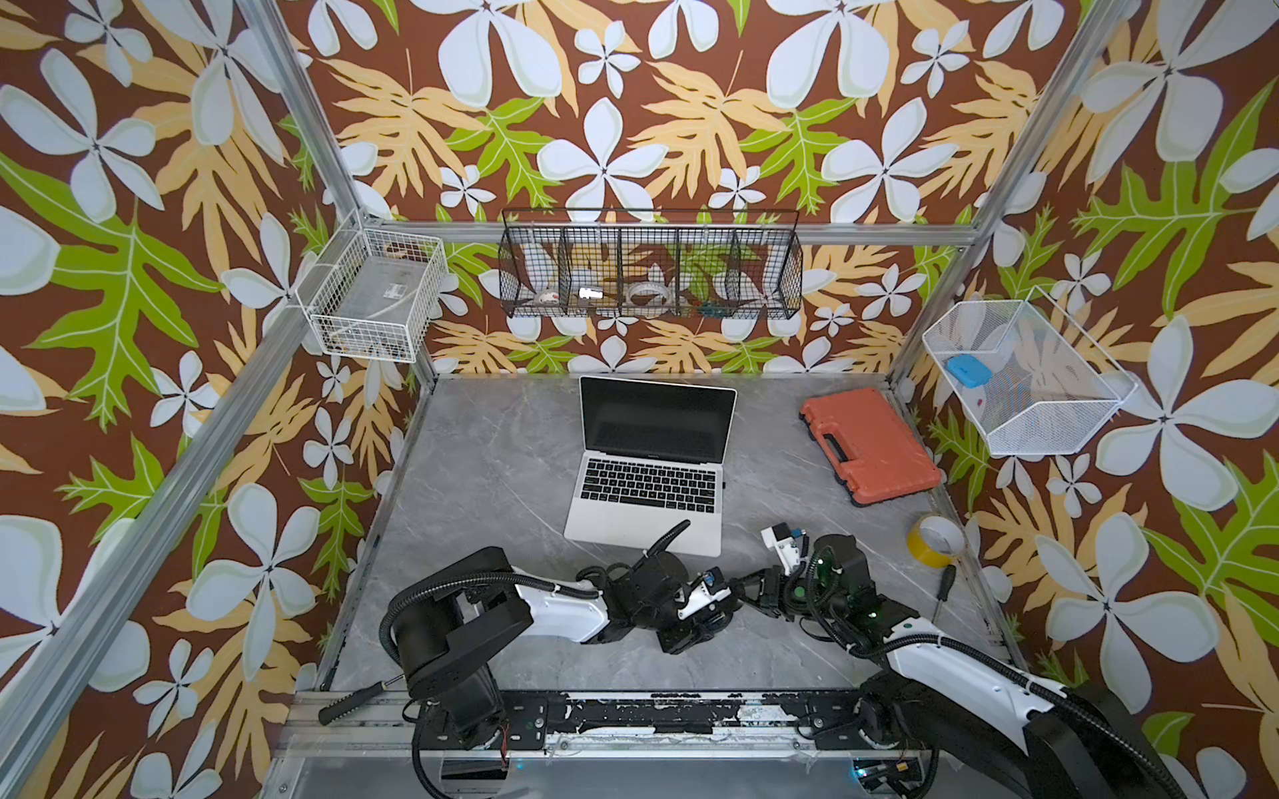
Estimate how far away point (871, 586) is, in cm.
67.6
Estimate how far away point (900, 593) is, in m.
0.894
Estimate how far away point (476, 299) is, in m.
1.088
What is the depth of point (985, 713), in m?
0.501
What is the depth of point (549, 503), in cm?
100.7
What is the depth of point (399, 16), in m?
0.698
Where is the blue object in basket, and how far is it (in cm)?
(968, 370), 87.1 cm
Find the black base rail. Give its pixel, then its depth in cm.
(594, 721), 76.4 cm
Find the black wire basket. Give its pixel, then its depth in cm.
(565, 263), 98.3 cm
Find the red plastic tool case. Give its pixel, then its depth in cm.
(870, 451), 102.3 cm
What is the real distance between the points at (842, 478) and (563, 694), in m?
0.668
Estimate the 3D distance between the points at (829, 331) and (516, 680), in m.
0.983
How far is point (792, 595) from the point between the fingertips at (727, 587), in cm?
12.2
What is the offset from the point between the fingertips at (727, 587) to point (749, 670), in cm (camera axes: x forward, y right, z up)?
-0.3, 3.6, -13.7
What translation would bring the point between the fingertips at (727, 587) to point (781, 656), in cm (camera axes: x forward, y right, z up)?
1.0, 9.4, -12.0
